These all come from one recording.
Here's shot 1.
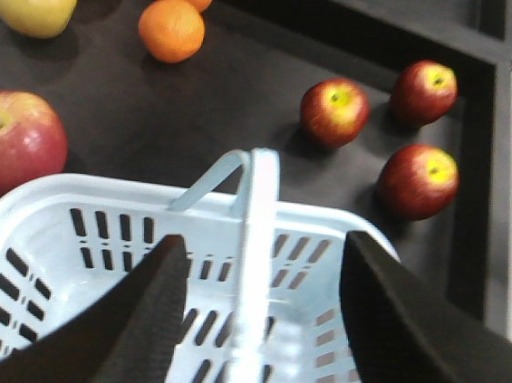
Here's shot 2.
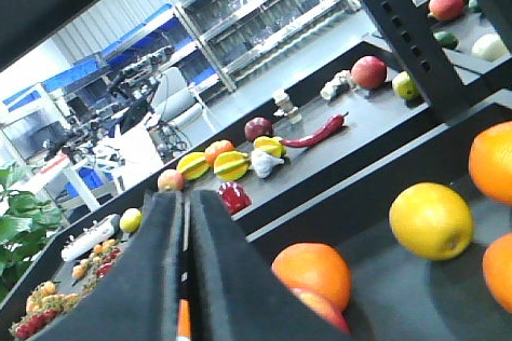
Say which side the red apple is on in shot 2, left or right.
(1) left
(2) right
2
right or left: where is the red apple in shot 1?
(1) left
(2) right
2
